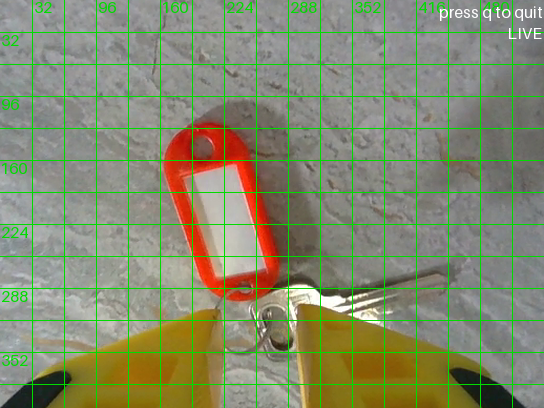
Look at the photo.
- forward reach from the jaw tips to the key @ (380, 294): 17 millimetres
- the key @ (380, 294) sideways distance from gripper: 33 millimetres right
